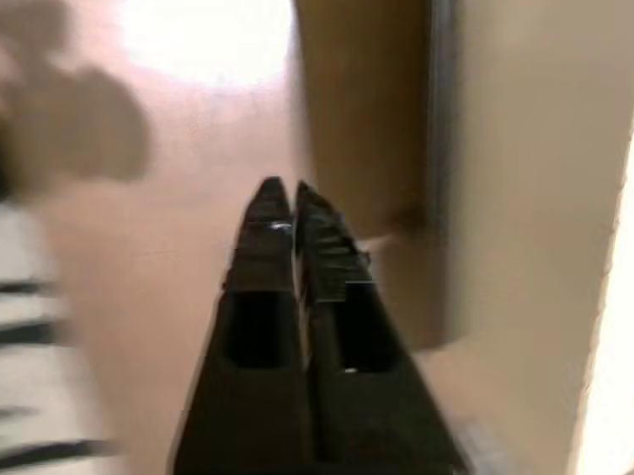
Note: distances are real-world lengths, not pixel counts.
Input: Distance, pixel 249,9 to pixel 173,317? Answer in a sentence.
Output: They're about 0.381 m apart.
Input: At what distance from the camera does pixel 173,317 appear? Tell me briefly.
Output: Looks like 0.675 m.
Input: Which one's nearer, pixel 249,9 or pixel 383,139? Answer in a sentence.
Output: Pixel 249,9 is nearer.
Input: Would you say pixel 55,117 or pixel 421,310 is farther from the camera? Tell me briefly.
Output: Probably pixel 421,310.
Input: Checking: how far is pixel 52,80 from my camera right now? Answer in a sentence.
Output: That's 0.535 m.
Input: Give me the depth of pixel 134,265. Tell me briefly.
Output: About 0.633 m from the camera.
